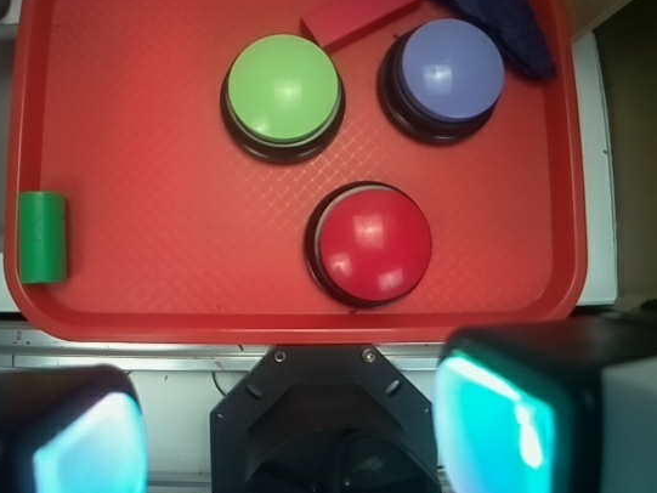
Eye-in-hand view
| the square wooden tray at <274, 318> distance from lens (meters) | not in view |
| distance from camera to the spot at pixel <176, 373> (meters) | 0.27 |
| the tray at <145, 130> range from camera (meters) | 0.28 |
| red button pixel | <373, 244> |
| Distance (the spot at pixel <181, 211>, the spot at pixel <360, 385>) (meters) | 0.17 |
